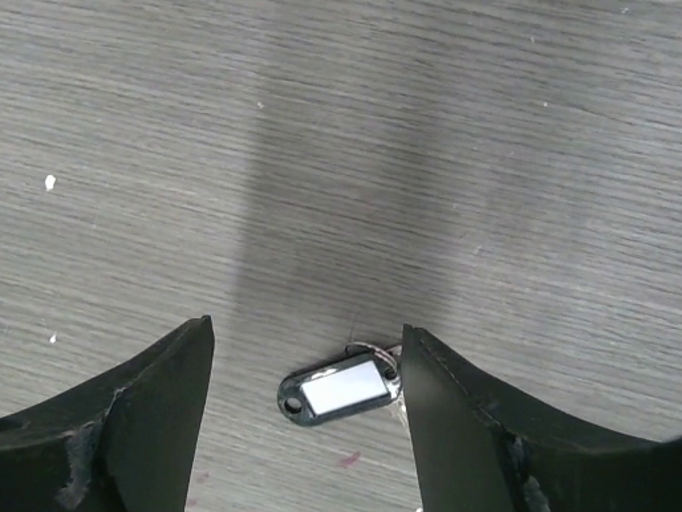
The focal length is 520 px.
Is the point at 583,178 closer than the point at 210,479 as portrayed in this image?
Yes

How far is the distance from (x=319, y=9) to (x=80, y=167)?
0.098 meters

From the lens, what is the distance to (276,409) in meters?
0.196

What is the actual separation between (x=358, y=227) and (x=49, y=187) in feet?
0.368

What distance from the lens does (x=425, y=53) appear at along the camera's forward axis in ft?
0.526

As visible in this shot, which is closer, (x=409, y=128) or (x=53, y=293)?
(x=409, y=128)

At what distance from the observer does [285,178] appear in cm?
17.4

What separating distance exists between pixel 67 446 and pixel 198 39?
0.139 metres

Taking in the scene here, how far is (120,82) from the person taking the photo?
171 millimetres

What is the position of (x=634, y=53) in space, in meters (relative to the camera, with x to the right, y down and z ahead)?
(0.085, -0.059, 0.156)

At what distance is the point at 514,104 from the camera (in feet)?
0.531

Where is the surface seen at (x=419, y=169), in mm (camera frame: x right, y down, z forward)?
(25, -28, 169)

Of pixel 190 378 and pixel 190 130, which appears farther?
pixel 190 130

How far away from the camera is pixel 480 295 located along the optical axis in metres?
0.178

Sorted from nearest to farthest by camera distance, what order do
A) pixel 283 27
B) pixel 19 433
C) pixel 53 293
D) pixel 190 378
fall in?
pixel 19 433
pixel 190 378
pixel 283 27
pixel 53 293

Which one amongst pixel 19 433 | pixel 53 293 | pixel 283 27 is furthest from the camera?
pixel 53 293

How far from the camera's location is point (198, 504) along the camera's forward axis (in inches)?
8.34

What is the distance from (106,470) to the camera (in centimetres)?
7.3

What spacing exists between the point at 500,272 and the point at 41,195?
0.164m

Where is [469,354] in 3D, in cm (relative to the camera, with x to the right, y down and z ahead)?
(4.5, 3.5, 18.3)

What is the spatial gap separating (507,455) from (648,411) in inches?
5.62

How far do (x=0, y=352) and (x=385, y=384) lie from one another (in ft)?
0.511

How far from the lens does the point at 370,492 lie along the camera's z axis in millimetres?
201
